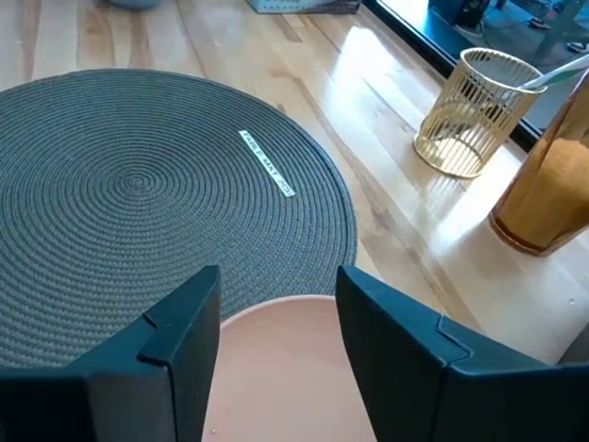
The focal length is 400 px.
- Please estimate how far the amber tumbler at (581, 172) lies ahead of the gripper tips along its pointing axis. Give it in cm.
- about 18.7cm
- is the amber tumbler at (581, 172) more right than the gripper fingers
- yes
